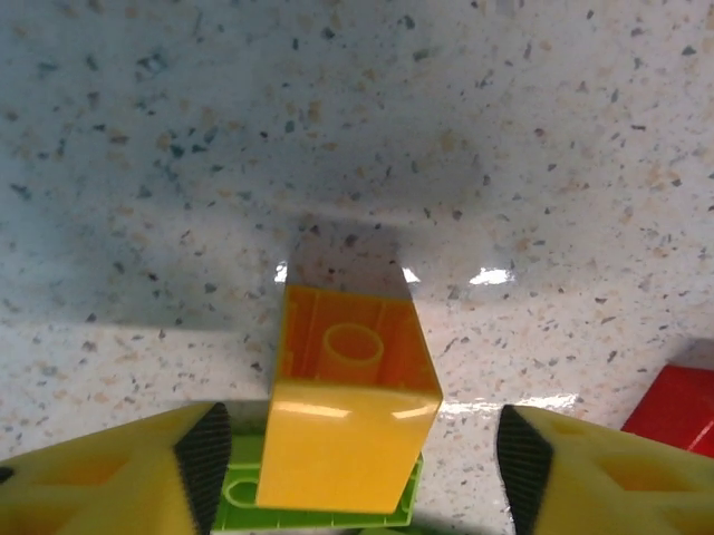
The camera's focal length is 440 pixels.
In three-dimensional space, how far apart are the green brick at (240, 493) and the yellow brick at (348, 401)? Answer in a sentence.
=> The segment joining the green brick at (240, 493) and the yellow brick at (348, 401) has a length of 66 mm.
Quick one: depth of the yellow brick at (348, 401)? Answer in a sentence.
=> From the viewpoint of this photo, the yellow brick at (348, 401) is 82 mm away.
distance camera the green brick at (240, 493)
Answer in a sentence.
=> The camera is separated from the green brick at (240, 493) by 124 mm.
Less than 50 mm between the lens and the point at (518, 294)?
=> no
